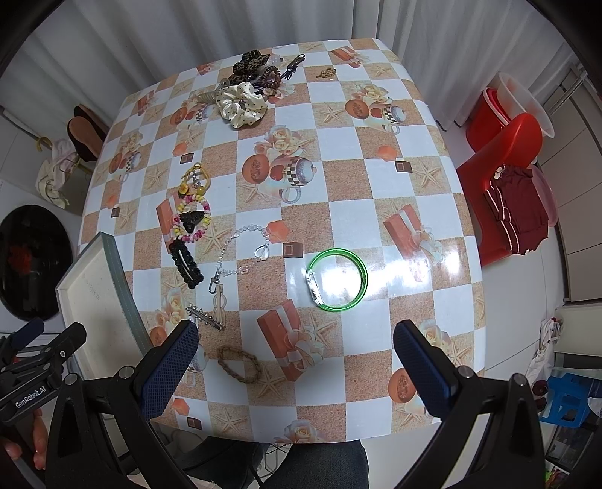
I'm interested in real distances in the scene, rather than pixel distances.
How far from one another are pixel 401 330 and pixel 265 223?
0.786 feet

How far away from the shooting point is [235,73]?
1.167ft

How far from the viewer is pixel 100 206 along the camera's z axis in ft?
1.14

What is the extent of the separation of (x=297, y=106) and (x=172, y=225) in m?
0.29

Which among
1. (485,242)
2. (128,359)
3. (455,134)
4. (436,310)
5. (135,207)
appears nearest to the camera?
(436,310)

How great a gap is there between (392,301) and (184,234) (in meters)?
0.30

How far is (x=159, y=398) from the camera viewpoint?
6.8 cm

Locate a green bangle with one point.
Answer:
(335, 279)

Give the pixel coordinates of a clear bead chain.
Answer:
[241, 248]

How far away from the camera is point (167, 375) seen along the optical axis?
0.254 feet

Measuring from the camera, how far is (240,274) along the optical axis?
29.7 centimetres

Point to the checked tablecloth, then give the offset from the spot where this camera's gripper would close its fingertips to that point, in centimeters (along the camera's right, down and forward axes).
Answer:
(376, 158), offset (11.9, -18.1, 17.8)

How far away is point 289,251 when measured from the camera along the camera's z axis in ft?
0.97

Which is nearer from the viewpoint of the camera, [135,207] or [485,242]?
[135,207]

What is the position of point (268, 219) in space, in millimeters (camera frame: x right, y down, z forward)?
(-36, -49, 307)

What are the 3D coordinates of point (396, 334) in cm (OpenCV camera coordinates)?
(5.1, 3.9, 10.3)

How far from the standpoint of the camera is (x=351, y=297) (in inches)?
10.90

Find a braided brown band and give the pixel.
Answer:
(240,363)

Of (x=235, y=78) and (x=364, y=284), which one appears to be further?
(x=235, y=78)

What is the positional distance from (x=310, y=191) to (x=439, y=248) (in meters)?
0.20

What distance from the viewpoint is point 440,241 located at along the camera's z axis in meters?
0.27
